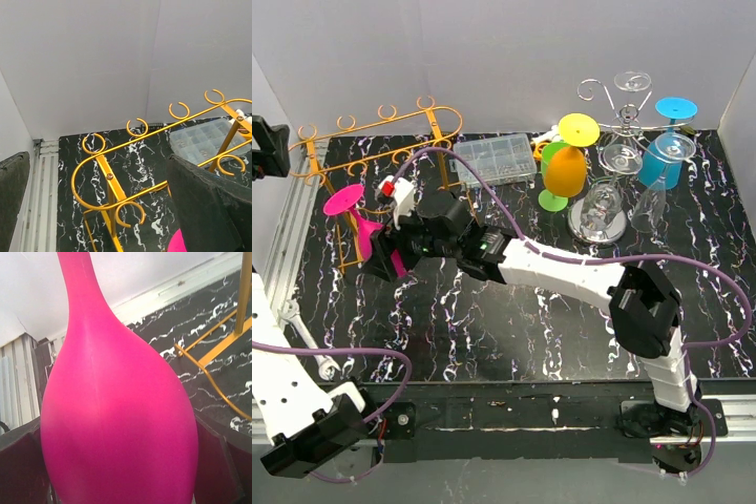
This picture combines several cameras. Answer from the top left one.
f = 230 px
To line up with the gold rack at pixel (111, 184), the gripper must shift right.
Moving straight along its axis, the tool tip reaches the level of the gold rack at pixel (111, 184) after 2.3 in.
